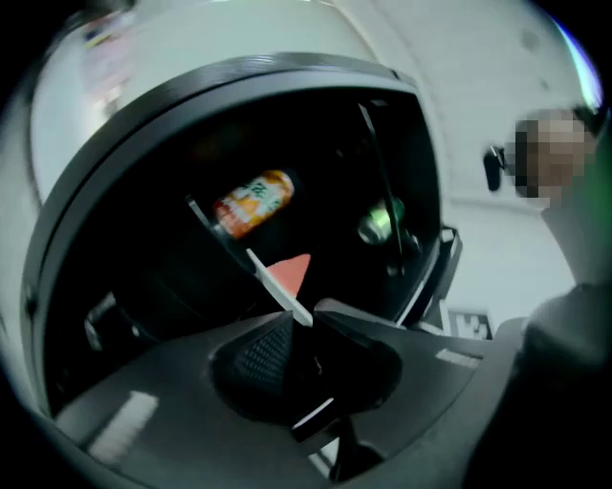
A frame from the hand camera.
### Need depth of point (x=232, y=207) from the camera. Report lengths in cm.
Its depth is about 16.9 cm.

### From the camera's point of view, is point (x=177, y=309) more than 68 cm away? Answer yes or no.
no

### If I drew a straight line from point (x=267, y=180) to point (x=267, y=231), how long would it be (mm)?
It comes to 197 mm.

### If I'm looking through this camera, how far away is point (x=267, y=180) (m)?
It's roughly 0.184 m from the lens.

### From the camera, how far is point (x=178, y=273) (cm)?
27.6 cm.

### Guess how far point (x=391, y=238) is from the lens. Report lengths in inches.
It's 10.8 in away.

